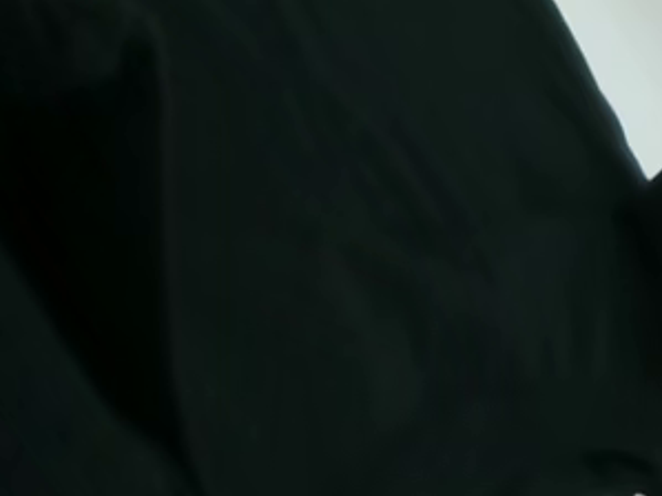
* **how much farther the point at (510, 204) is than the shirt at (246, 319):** 14 centimetres
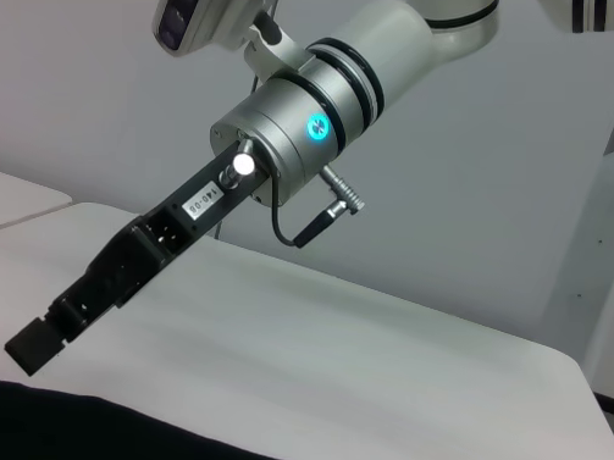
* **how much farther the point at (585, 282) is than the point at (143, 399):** 152 centimetres
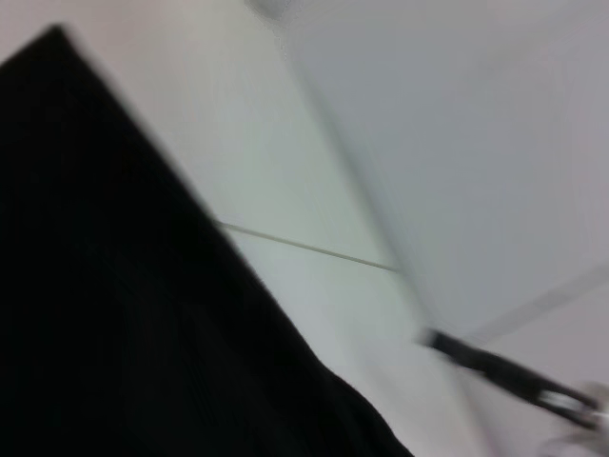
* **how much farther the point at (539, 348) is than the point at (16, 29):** 38 centimetres
